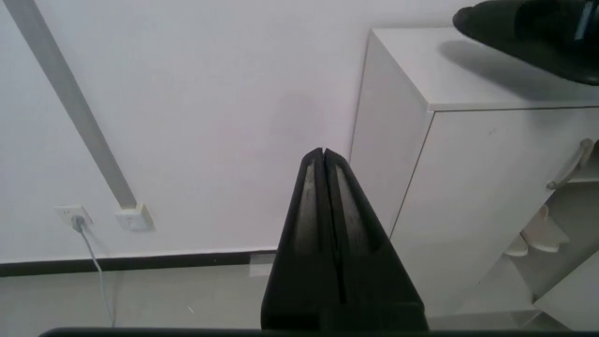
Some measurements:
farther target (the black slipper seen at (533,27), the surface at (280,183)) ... the surface at (280,183)
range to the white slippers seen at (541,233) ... 71 cm
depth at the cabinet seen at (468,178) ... 41 cm
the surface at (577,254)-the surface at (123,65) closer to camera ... the surface at (123,65)
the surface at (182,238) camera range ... 92 cm
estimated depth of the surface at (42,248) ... 92 cm
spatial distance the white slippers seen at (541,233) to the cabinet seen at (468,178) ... 46 cm
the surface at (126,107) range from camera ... 62 cm
